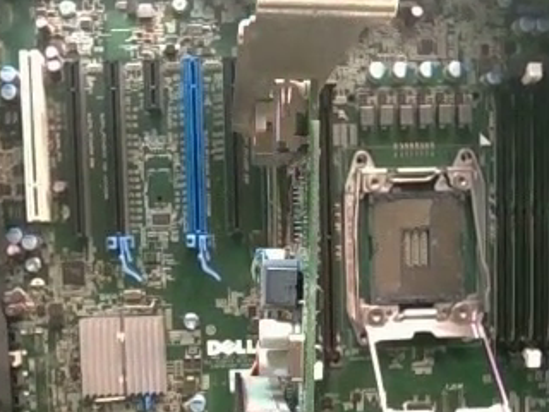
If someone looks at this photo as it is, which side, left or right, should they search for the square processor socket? right
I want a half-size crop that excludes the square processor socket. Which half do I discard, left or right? right
